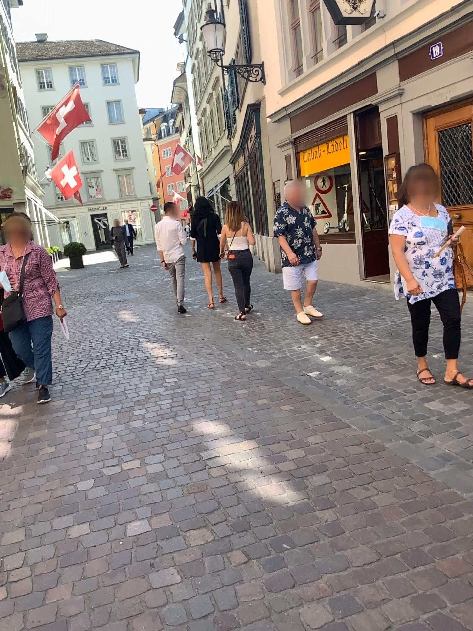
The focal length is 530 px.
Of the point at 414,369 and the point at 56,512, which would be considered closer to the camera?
the point at 56,512

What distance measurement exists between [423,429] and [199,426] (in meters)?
1.40

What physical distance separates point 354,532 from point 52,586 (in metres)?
1.22

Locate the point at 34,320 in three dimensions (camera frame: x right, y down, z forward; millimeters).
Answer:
(-1673, 56, 4352)

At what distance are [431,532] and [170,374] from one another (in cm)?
300

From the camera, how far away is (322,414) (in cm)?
354

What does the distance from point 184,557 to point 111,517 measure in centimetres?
51

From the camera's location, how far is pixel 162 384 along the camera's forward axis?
177 inches

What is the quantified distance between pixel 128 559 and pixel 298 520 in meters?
0.74

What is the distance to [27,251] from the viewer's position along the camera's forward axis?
4.29 metres

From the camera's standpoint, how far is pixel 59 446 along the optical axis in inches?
132

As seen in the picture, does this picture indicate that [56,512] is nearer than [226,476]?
Yes

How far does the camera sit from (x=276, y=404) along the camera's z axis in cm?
381

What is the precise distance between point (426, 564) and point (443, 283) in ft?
7.17

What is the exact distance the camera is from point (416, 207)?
12.1ft

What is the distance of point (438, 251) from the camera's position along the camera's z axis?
364 centimetres

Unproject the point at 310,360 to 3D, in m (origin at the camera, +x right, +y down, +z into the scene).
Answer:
(0.67, 0.42, 4.84)

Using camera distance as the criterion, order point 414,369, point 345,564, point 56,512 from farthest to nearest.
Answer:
1. point 414,369
2. point 56,512
3. point 345,564

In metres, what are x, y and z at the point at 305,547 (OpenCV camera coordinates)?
(0.27, 0.94, 2.12)

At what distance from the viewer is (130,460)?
305 centimetres

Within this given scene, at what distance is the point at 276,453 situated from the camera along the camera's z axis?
2.99 metres

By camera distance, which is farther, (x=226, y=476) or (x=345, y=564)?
(x=226, y=476)

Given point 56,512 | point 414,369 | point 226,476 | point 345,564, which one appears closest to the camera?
point 345,564
